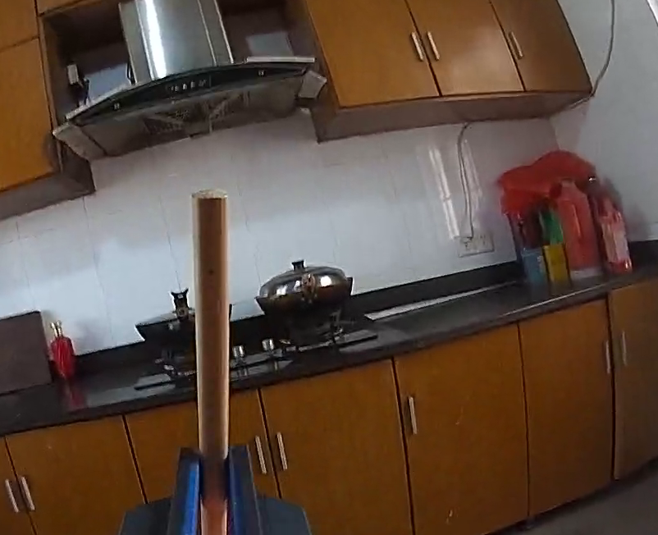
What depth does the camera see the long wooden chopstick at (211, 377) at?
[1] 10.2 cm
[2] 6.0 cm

[1]

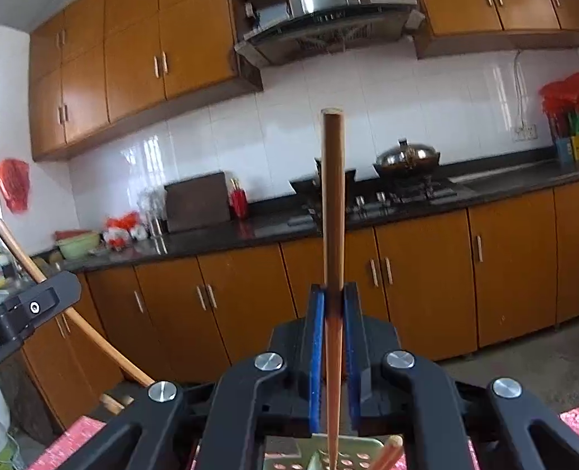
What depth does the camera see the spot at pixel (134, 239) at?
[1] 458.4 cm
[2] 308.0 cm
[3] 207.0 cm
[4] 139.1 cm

[3]

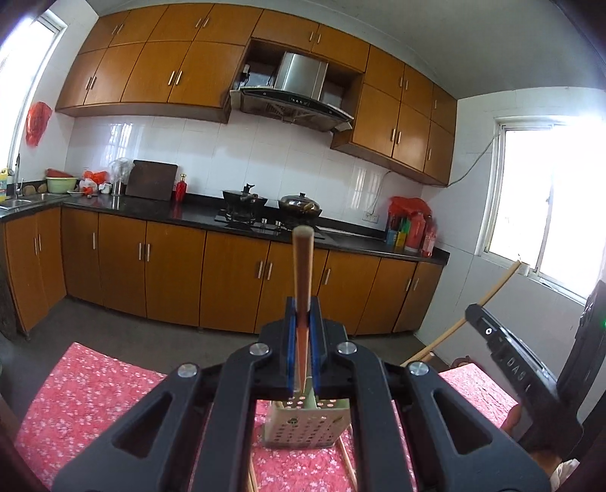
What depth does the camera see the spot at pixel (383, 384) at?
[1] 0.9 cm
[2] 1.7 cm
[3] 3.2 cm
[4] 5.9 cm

[4]

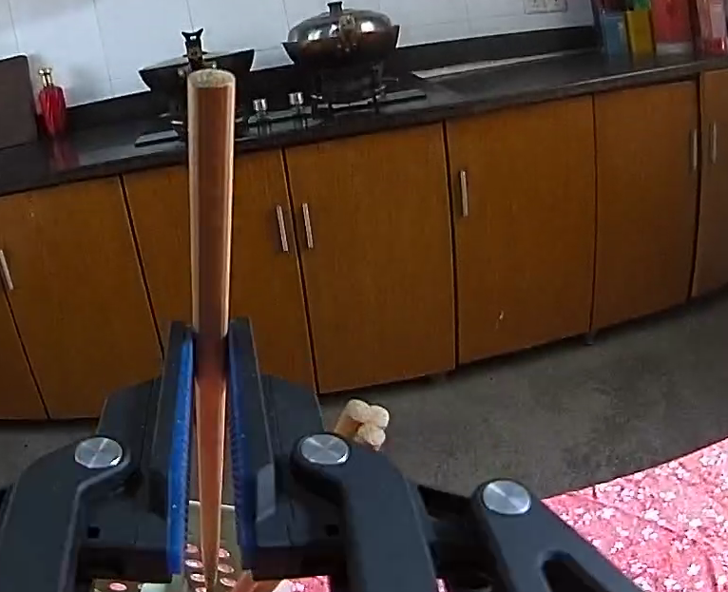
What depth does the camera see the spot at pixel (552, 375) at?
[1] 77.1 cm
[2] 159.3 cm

[2]

